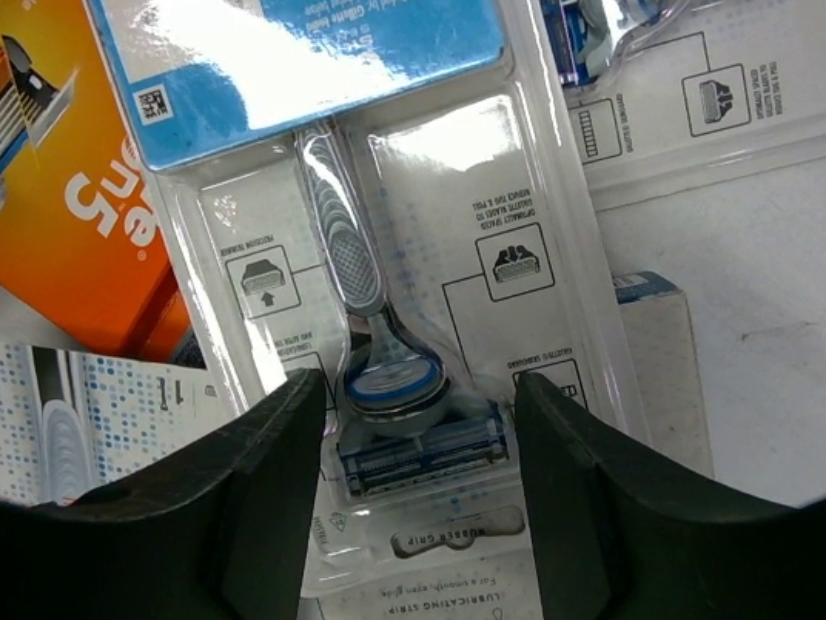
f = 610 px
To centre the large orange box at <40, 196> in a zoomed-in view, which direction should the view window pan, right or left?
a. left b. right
a. left

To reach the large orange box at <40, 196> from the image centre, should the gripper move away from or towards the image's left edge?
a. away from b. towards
b. towards

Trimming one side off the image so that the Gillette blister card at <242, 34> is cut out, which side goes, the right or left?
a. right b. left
b. left

